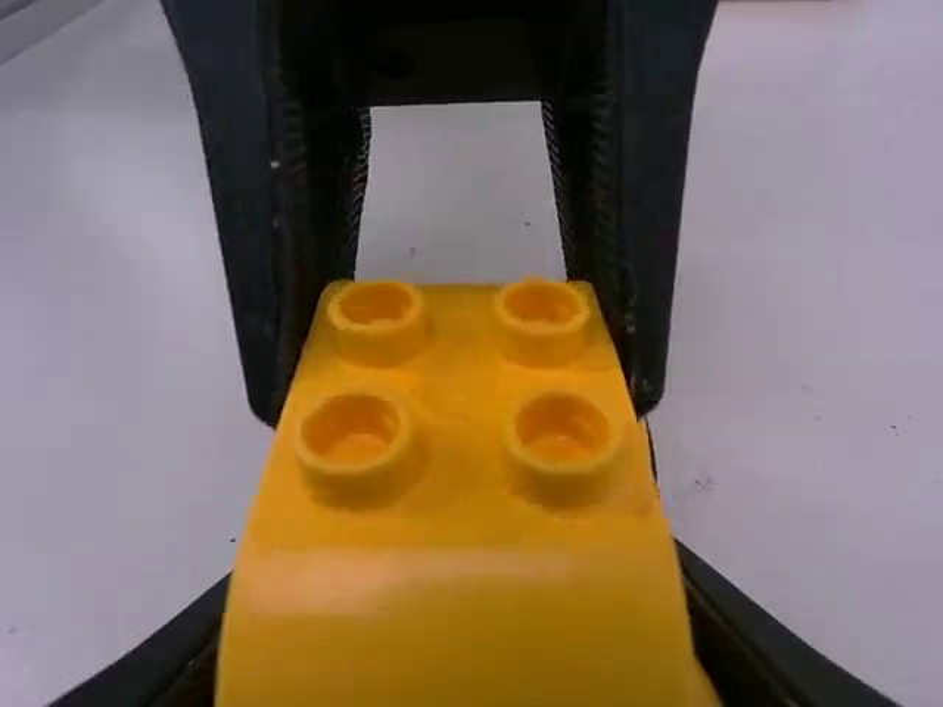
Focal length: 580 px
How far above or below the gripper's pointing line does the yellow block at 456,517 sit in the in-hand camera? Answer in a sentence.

Seen from the wrist camera, the yellow block at 456,517 sits off the gripper axis vertically, at 3.3 cm up.

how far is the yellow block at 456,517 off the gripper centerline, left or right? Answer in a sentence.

In the left-right direction, the yellow block at 456,517 is displaced from the claw by 0.2 cm left.

